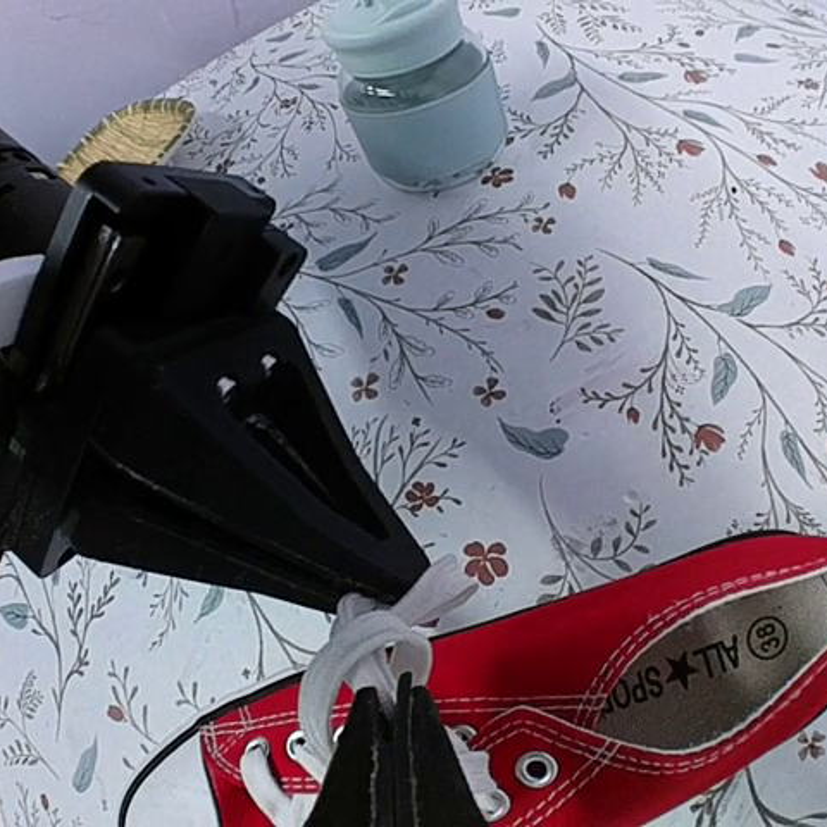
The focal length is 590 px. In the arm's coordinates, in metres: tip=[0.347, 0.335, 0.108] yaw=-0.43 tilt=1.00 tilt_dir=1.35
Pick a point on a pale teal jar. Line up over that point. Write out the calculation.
Pale teal jar: pixel (426, 95)
Where the gripper would land: (452, 711)
Gap right in the image ~ 0.010 m, ignoring height (the point only appears left of the landing spot because of the viewpoint)
Gap up in the image ~ 0.247 m
Image right, in the arm's axes = (cos(yaw), sin(yaw)) = (cos(-0.43), sin(-0.43)) = (0.909, -0.417)
Image up, in the arm's axes = (-sin(yaw), cos(yaw)) = (0.417, 0.909)
Move = gap right * image right + gap up * image up = 0.010 * (0.909, -0.417) + 0.247 * (0.417, 0.909) = (0.112, 0.220) m
Goal = tip + move = (0.347, 0.335) + (0.112, 0.220) = (0.459, 0.555) m
Length of the move = sqrt(0.112**2 + 0.220**2) = 0.247 m
Lined up already (within 0.02 m)? 0.247 >= 0.02, so no
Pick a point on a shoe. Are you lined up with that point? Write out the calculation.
Shoe: pixel (695, 691)
Where the gripper would land: (452, 711)
Gap right in the image ~ 0.065 m
Gap up in the image ~ -0.003 m
Image right, in the arm's axes = (cos(yaw), sin(yaw)) = (cos(-0.43), sin(-0.43)) = (0.909, -0.417)
Image up, in the arm's axes = (-sin(yaw), cos(yaw)) = (0.417, 0.909)
Move = gap right * image right + gap up * image up = 0.065 * (0.909, -0.417) + (-0.003) * (0.417, 0.909) = (0.058, -0.030) m
Goal = tip + move = (0.347, 0.335) + (0.058, -0.030) = (0.405, 0.305) m
Length of the move = sqrt(0.058**2 + (-0.030)**2) = 0.065 m
Lined up (within 0.02 m)? 0.065 >= 0.02, so no
